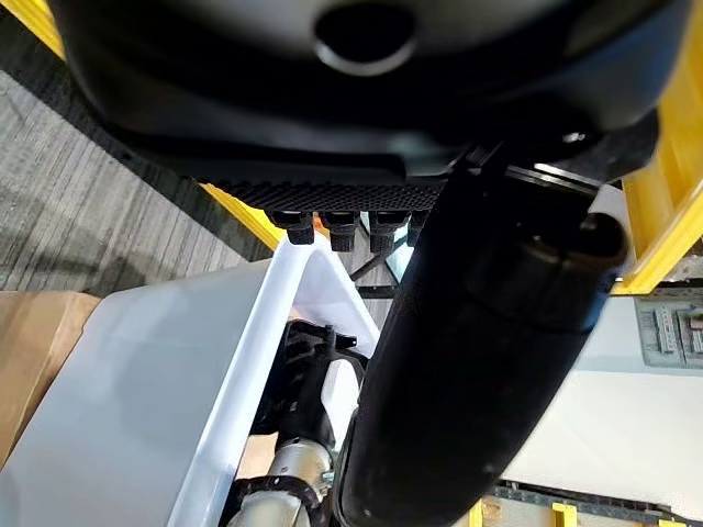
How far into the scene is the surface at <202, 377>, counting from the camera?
280 mm.

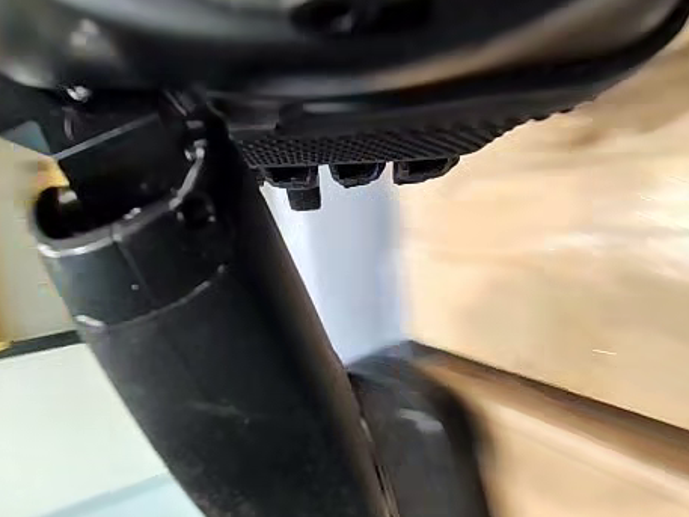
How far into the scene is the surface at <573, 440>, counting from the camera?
254 mm.

